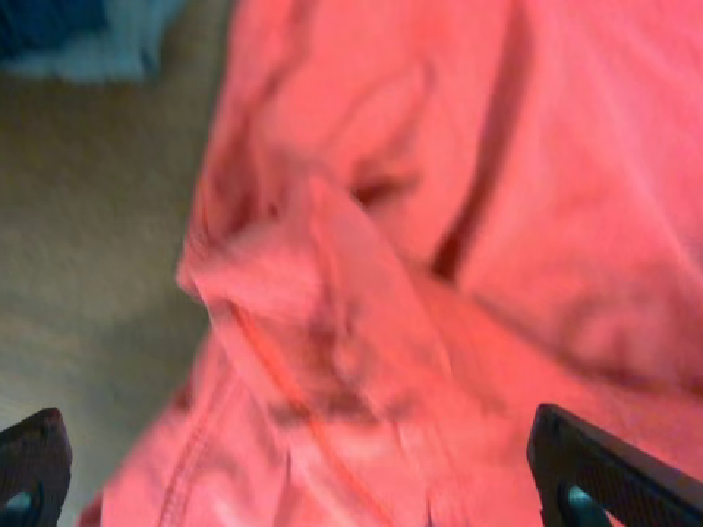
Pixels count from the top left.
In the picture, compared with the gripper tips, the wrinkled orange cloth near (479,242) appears higher.
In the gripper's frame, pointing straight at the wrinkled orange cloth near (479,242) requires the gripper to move down.
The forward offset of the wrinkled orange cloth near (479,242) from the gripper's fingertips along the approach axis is 147 mm.
